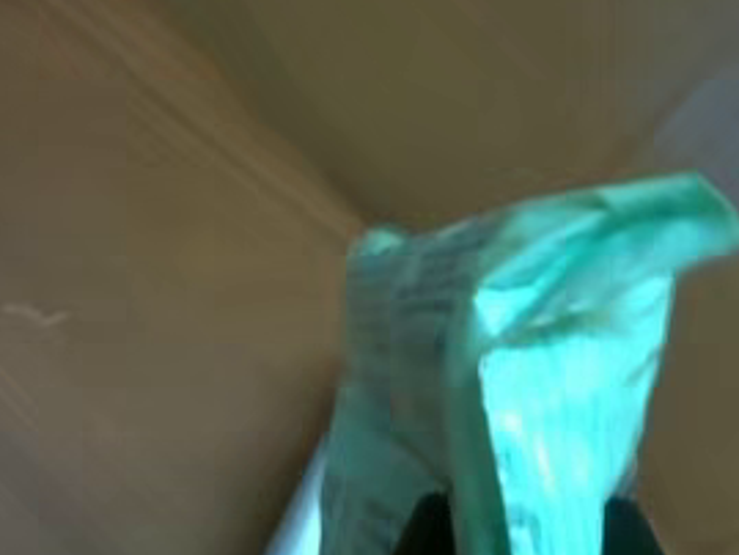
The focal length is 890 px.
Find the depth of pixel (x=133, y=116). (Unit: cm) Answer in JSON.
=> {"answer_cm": 39.6}
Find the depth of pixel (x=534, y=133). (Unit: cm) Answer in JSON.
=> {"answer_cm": 35.0}
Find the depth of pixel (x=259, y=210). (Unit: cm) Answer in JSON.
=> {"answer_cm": 39.0}
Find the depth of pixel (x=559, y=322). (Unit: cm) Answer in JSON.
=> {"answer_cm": 8.5}
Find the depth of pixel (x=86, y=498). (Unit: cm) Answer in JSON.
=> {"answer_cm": 30.6}
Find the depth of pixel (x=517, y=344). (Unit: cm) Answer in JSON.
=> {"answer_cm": 8.1}
